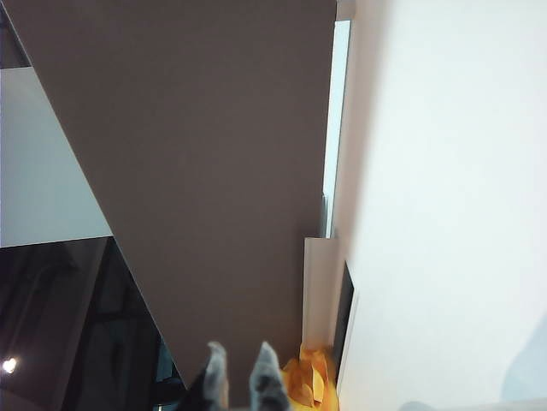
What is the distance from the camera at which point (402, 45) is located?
0.995 ft

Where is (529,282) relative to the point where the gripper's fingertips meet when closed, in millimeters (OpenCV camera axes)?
(131, 1, 95)

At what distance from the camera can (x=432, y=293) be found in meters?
0.300

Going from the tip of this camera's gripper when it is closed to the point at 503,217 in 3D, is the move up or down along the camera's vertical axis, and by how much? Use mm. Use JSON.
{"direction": "up", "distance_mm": 30}

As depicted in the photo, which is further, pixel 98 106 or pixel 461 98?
pixel 98 106

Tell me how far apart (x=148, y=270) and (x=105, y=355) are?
4.160 m

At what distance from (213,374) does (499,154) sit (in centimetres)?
18.5

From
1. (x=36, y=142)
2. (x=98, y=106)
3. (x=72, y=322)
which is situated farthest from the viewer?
(x=72, y=322)

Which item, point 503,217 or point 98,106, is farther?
point 98,106

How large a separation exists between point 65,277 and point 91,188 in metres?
3.659

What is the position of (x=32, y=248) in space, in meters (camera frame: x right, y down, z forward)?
(-2.248, 0.405, 3.565)

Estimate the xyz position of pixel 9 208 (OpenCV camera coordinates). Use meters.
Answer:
(-1.484, 0.023, 2.156)

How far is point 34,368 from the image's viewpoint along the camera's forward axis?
10.581 feet

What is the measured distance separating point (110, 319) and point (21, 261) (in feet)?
3.829

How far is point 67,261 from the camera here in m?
3.658

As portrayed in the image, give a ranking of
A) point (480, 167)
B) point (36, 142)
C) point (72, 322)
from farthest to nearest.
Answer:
point (72, 322)
point (36, 142)
point (480, 167)

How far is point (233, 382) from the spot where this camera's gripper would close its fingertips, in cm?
98.3

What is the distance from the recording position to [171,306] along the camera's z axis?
72.4 cm

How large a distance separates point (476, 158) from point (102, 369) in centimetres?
458.7

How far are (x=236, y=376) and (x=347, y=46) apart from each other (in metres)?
0.814

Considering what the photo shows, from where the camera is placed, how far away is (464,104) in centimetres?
22.9

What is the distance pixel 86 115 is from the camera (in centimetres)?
44.3

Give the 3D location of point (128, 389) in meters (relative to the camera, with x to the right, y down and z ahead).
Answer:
(-1.797, 2.216, 4.689)

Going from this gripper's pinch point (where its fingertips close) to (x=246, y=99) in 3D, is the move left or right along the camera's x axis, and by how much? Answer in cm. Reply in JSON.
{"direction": "left", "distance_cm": 2.9}

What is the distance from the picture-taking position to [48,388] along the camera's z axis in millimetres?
3154

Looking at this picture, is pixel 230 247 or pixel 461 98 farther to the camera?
pixel 230 247

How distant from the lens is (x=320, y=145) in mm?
522
